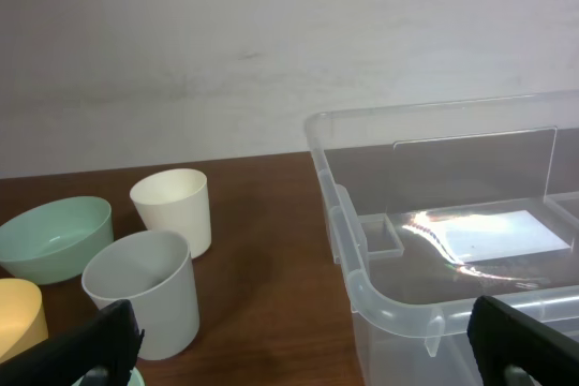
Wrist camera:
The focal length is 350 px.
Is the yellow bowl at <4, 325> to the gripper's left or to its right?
left
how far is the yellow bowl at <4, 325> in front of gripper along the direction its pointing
6.0in
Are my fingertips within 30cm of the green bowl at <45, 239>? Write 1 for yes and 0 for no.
0
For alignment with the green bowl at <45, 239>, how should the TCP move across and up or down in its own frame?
12.4in left, 6.2in down
